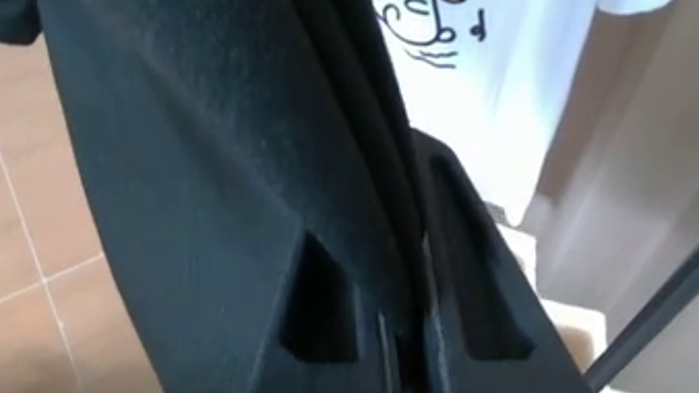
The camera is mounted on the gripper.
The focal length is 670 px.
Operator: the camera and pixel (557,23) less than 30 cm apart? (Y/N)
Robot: N.
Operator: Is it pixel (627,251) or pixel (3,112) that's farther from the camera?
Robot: My answer is pixel (3,112).
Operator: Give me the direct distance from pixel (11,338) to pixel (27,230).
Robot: I get 21.8 cm.
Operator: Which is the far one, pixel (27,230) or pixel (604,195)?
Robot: It would be pixel (27,230).
